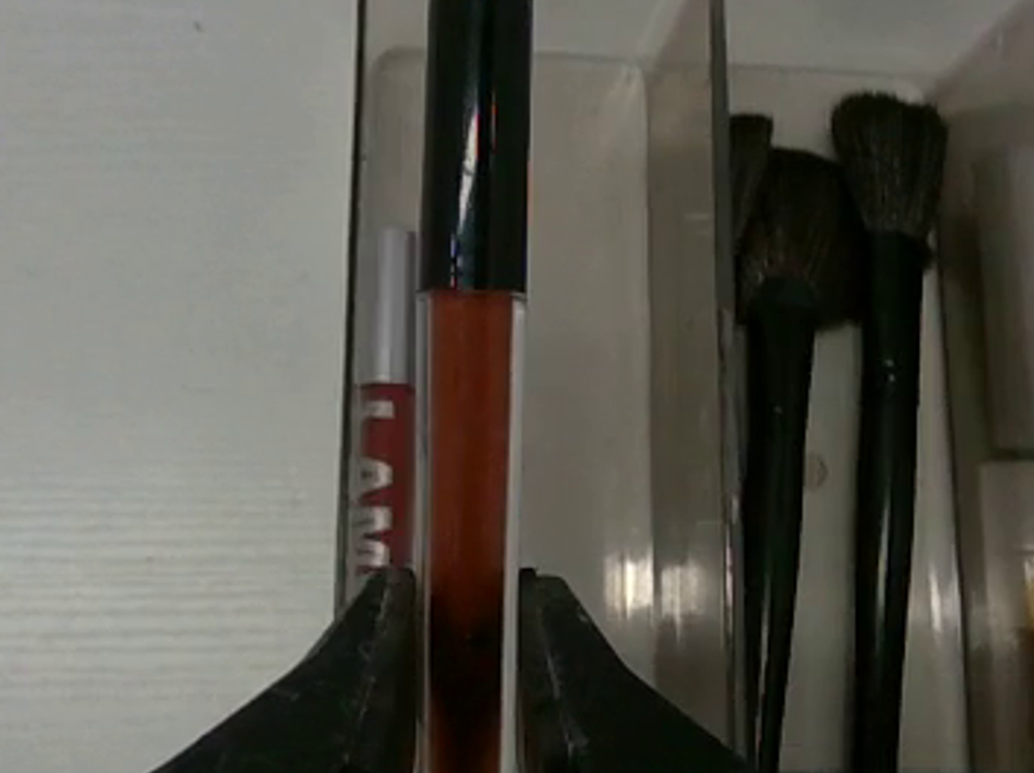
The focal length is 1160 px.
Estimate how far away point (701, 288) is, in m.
0.27
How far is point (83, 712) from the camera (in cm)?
26.8
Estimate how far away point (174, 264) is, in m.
0.29
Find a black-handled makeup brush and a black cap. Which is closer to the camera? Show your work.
Black-handled makeup brush: pixel (889, 142), depth ≈ 29.4 cm
Black cap: pixel (478, 106), depth ≈ 13.2 cm
Depths: 13.2 < 29.4
Closer to the camera: black cap
